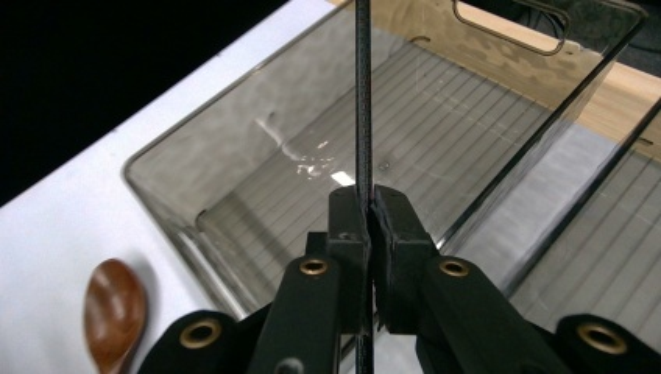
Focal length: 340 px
Question: Which of pixel 451,271 and pixel 346,130 is at the greater distance from the camera?
Answer: Pixel 346,130

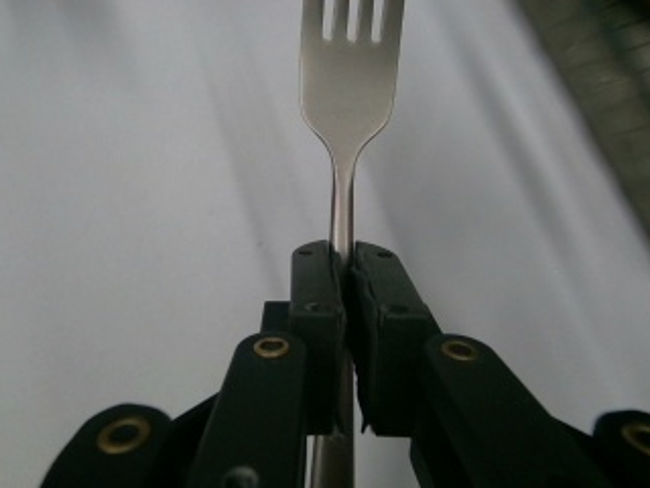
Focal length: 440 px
Question: Which of pixel 474,391 and the fork near 350,96 is at the greater distance from the camera?
Answer: The fork near 350,96

